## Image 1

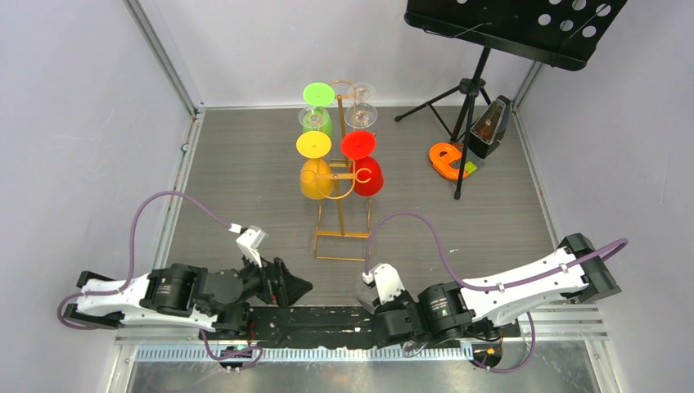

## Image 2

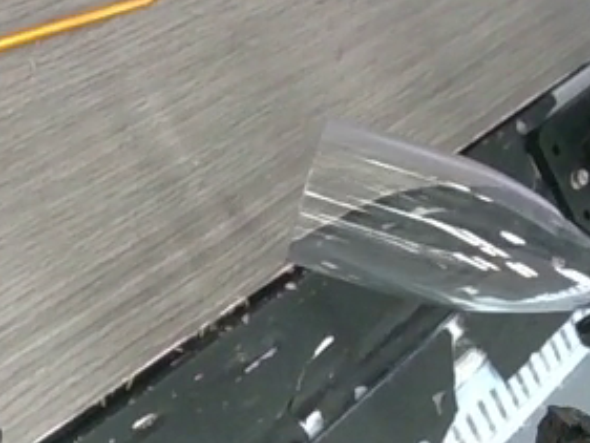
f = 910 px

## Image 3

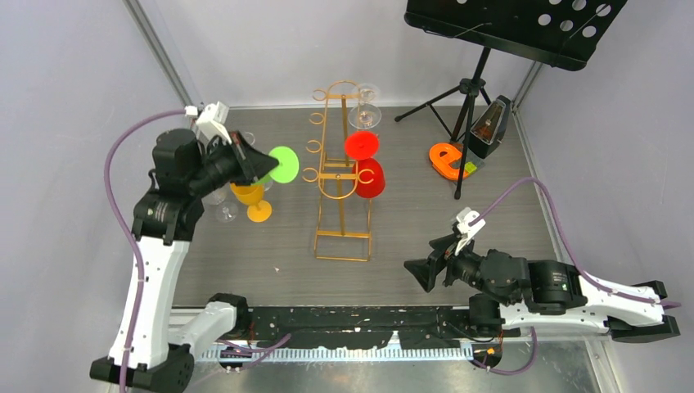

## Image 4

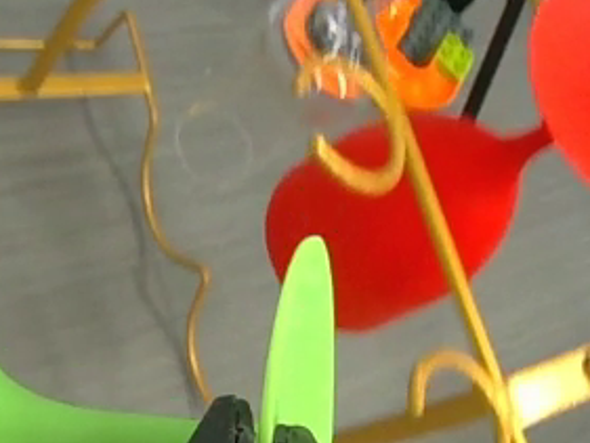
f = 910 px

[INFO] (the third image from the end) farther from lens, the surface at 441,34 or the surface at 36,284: The surface at 441,34
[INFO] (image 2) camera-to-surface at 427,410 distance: 16 in
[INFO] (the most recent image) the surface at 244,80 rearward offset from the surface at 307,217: 11 in
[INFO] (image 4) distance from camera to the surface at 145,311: 22 in
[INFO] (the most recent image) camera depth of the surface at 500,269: 30 in
